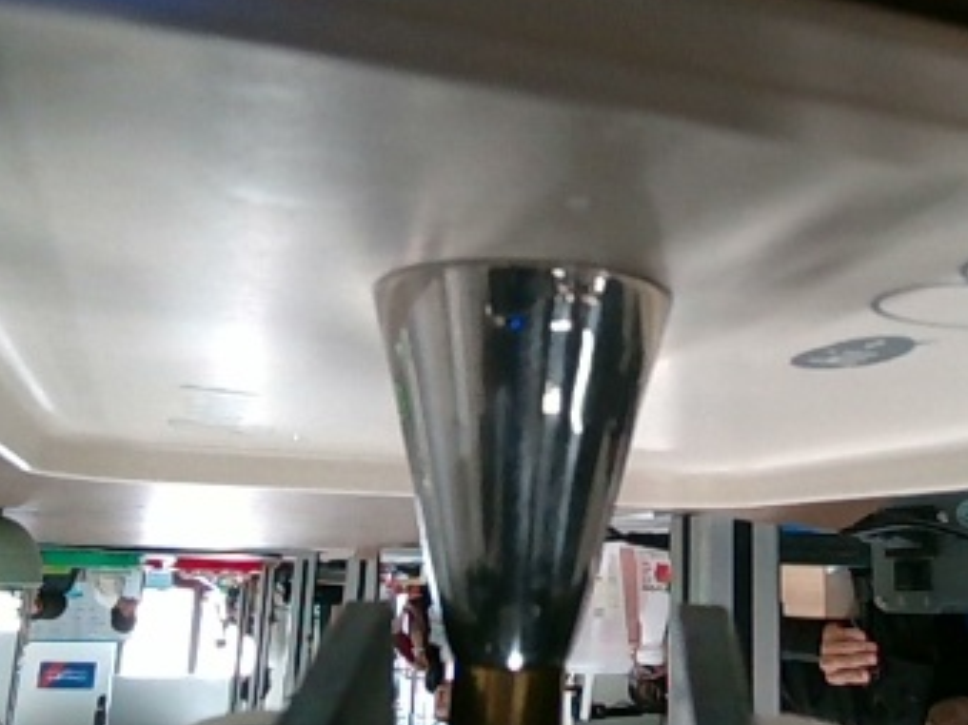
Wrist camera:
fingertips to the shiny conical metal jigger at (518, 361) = 6.0 centimeters.
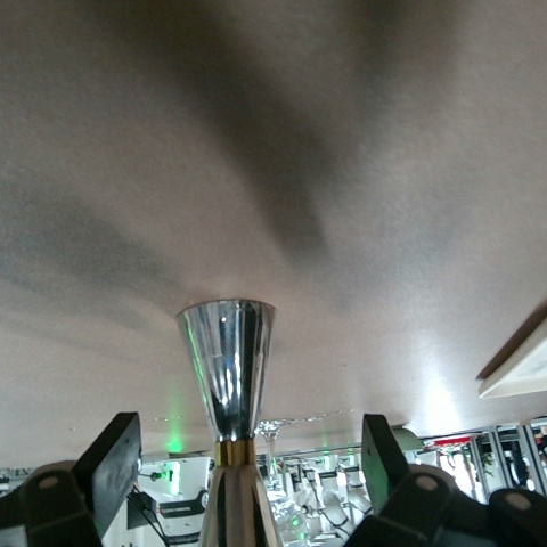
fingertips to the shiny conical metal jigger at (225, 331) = 4.4 centimeters.
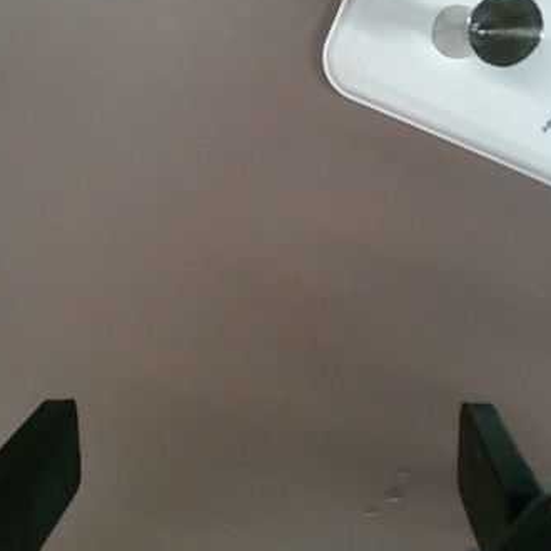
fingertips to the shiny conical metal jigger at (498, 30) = 31.6 centimeters.
